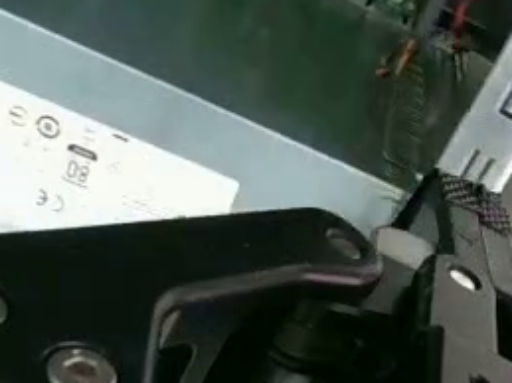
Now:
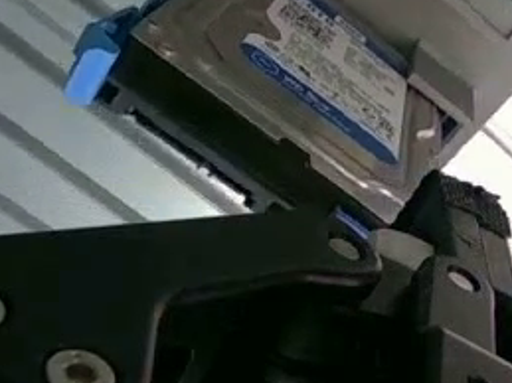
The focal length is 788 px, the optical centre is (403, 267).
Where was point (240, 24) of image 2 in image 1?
out of view
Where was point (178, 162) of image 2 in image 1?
out of view
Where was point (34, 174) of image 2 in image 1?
out of view
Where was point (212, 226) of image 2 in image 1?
on the gripper
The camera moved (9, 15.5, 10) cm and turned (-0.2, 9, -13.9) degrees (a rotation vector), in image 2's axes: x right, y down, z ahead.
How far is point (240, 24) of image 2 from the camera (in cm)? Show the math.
Same point in image 1: out of view, so can't triangulate
Depth ≈ 24.0 cm
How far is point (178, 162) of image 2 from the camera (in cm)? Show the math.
Same point in image 1: out of view, so can't triangulate
Depth ≈ 38.4 cm
